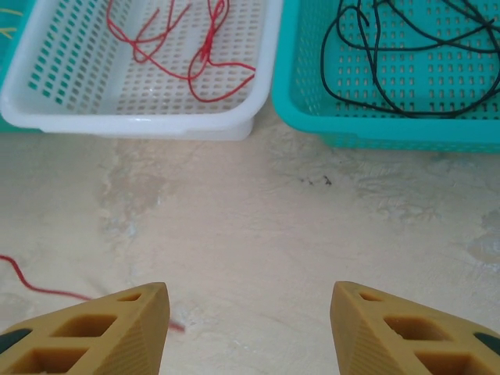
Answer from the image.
Break down the path from the hand to the white basket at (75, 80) into its three gripper-frame parts. Use centimeters. Leave out the unit. Use signs: + is right and up and forward.
Answer:
(-20.5, 2.3, 30.0)
